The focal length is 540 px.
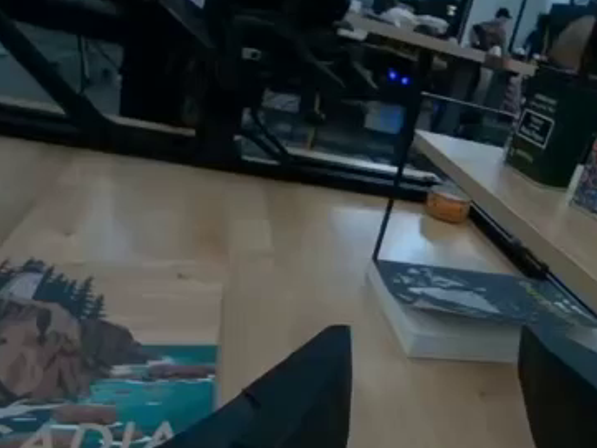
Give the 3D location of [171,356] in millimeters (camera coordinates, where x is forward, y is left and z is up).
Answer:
(342, 76, -81)

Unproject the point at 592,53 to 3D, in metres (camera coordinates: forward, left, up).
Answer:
(1.678, -0.970, 0.567)

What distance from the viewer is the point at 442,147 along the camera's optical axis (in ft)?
1.45

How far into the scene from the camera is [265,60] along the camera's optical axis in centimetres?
53.6

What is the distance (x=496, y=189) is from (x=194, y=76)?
46.6 centimetres

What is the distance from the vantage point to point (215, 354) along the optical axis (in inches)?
13.67

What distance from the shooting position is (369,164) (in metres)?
0.87

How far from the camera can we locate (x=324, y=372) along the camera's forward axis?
81mm

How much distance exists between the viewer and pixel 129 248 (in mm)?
489

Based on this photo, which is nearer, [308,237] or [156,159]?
[308,237]

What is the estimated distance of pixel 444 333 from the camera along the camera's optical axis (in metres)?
0.41

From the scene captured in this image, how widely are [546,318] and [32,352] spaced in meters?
0.40

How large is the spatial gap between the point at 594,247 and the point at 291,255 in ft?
1.01

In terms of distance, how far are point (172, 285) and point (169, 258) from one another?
0.238ft

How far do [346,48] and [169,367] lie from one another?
38.9cm

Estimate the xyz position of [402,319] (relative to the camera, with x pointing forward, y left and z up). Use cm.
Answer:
(42.6, -8.5, -7.8)

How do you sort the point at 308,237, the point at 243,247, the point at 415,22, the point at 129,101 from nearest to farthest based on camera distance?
the point at 243,247
the point at 308,237
the point at 129,101
the point at 415,22

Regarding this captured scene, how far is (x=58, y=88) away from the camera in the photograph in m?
0.69

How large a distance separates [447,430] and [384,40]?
2.50m

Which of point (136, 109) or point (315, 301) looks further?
point (136, 109)

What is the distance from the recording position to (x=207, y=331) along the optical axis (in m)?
0.37

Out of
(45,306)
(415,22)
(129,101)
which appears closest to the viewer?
(45,306)

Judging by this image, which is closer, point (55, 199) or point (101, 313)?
point (101, 313)
